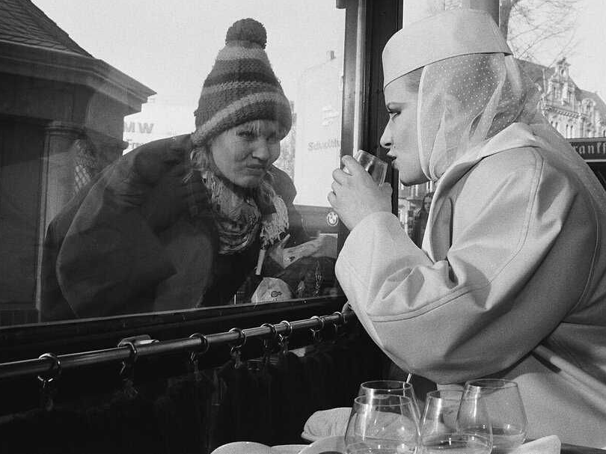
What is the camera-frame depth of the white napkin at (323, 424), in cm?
138.0
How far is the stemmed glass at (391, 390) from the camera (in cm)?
84.3
